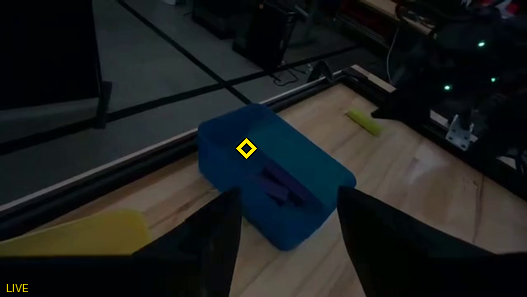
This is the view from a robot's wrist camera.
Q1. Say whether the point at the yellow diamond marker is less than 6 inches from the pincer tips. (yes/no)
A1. No

